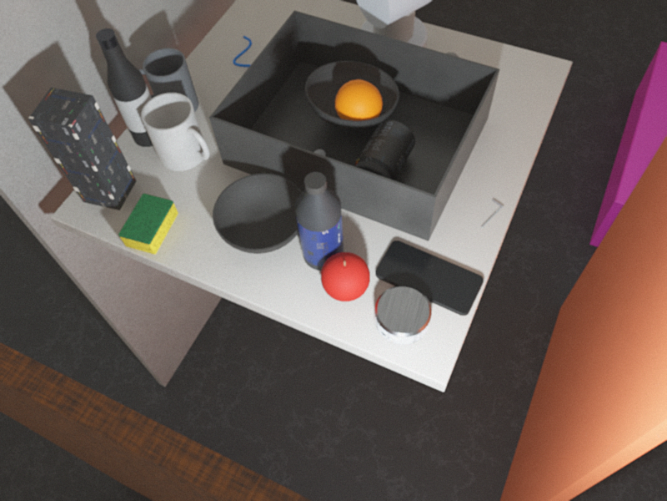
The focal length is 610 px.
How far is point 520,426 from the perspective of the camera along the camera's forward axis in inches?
69.16

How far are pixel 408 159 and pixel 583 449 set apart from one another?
1.831 ft

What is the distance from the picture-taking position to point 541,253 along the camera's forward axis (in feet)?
6.746

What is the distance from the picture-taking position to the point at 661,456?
1696 millimetres

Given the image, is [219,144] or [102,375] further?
[102,375]

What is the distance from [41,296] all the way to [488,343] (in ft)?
4.873

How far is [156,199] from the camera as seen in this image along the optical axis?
1.027 m

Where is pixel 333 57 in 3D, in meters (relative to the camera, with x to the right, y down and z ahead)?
(-0.001, -0.378, 1.191)

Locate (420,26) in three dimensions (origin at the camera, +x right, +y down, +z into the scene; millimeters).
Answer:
(177, -454, 1234)

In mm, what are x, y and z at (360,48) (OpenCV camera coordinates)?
(51, -379, 1139)

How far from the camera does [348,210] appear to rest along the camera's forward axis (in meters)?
1.042

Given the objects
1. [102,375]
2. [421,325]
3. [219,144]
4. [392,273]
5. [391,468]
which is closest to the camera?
[421,325]

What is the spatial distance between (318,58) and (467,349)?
41.87 inches

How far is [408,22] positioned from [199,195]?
523 mm

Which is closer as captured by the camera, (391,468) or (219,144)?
(219,144)

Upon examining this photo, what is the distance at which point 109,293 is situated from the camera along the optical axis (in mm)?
1421

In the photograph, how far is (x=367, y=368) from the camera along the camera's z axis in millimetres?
1868

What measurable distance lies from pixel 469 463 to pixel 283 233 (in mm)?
1042

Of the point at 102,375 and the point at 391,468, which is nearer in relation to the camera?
the point at 391,468

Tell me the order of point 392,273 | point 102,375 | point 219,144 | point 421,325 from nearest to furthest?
point 421,325
point 392,273
point 219,144
point 102,375

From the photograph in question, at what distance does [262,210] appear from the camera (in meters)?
1.047

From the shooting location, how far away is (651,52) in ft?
8.344

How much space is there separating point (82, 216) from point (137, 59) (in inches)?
14.43
